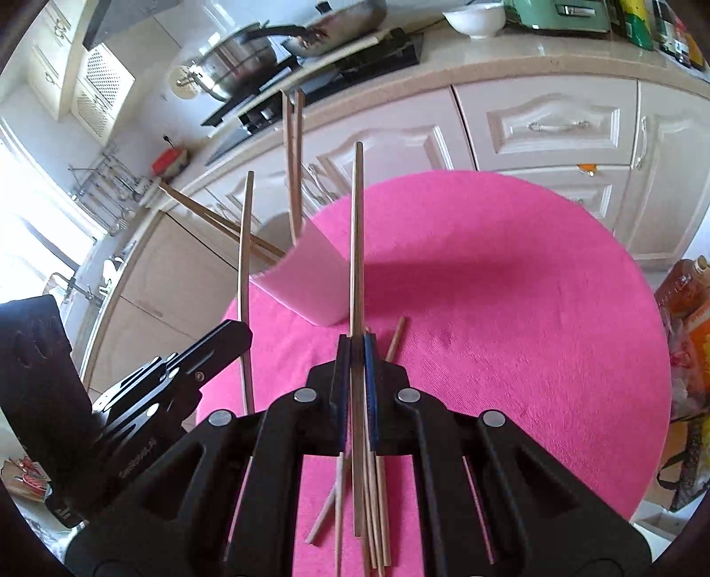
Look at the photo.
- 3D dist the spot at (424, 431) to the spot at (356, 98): 54.2 centimetres.
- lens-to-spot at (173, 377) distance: 9.8 centimetres.
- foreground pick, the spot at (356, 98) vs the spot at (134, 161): The spot at (356, 98).
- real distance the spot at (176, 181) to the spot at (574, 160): 156.5 centimetres.
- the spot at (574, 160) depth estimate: 41.1 centimetres.
